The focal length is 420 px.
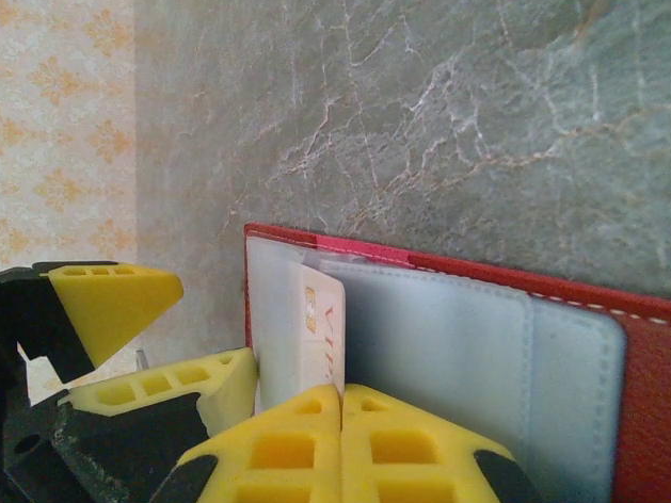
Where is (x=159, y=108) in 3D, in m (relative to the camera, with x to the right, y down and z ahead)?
(-0.169, -0.138, 0.399)

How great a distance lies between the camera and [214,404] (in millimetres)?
132

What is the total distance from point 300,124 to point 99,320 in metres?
0.155

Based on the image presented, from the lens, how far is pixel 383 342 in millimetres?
101

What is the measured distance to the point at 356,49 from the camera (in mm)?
112

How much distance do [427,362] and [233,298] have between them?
147 millimetres

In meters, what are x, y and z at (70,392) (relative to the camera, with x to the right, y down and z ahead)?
(-0.079, 0.042, 0.124)

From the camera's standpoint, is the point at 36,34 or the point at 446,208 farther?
the point at 36,34

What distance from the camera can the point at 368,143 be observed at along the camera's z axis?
109 millimetres

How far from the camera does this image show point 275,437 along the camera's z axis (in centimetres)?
7.1

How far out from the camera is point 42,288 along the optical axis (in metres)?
0.199

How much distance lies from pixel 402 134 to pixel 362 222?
0.087 ft

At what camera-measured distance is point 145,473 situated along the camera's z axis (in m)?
0.121

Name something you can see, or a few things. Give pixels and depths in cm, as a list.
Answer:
- pale card [319,326]: 11.3 cm

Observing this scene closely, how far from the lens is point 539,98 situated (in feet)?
0.222

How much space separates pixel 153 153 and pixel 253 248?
33.2 centimetres

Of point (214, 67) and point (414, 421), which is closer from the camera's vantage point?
point (414, 421)

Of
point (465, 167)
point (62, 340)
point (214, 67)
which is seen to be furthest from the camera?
point (214, 67)
